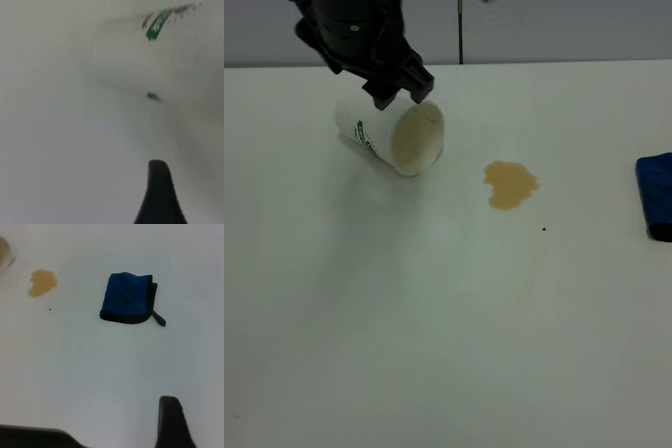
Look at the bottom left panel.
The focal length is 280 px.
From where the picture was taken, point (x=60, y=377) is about 0.514 m away.
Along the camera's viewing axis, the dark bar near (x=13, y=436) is 0.461 m out.
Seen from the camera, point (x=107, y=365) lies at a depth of 0.525 m.
